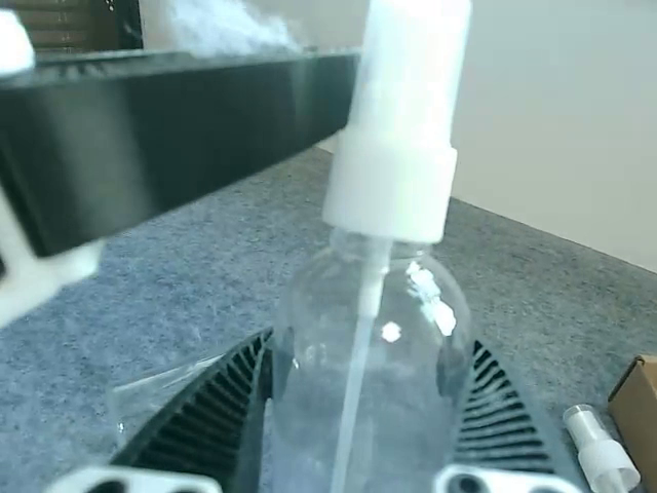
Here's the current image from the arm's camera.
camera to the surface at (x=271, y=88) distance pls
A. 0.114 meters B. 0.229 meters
A

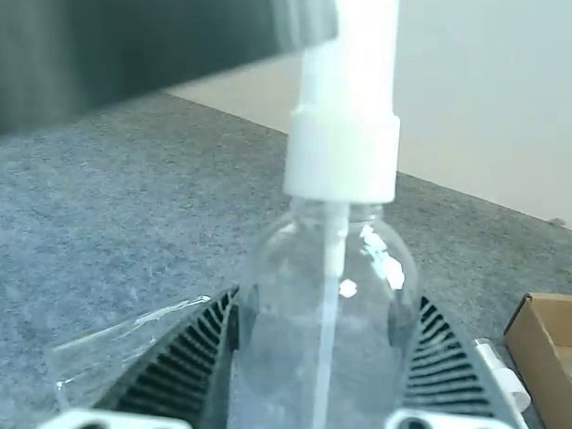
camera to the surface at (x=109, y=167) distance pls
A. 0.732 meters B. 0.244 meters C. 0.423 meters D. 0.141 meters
C

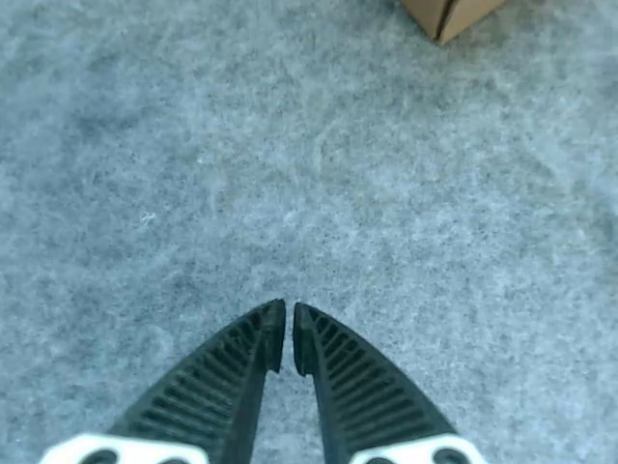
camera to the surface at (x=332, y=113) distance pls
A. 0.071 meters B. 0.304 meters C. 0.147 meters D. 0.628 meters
C

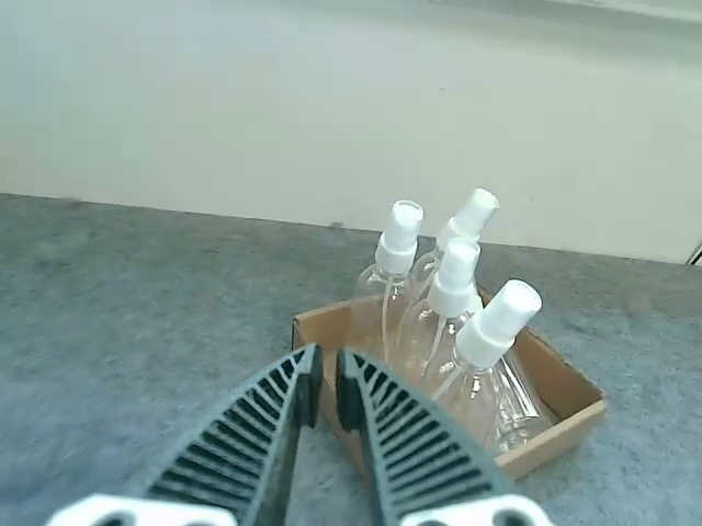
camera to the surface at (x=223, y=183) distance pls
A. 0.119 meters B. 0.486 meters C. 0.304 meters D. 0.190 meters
B

